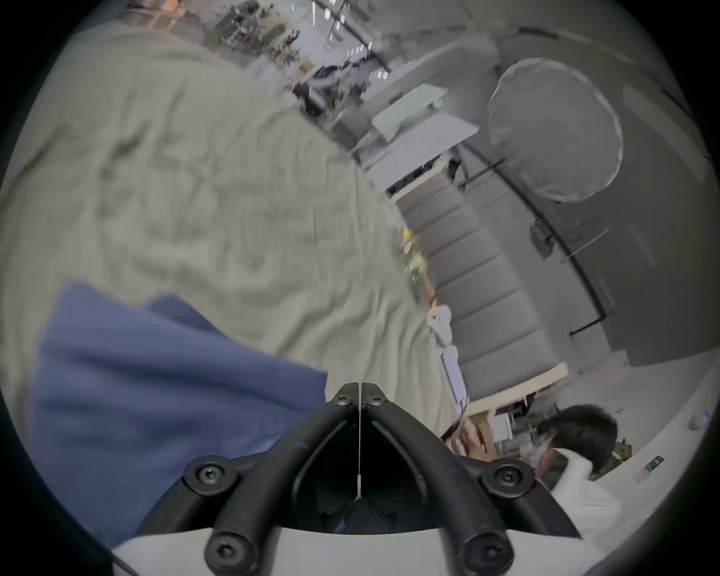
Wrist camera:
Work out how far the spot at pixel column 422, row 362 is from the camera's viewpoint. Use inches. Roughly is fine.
~19 in
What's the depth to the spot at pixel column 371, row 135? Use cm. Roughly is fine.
~355 cm
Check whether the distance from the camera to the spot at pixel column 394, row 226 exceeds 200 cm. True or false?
False
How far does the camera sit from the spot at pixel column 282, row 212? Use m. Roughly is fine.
~0.31 m
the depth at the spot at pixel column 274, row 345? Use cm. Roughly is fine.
~20 cm
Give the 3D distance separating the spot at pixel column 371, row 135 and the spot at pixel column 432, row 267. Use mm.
~3908 mm
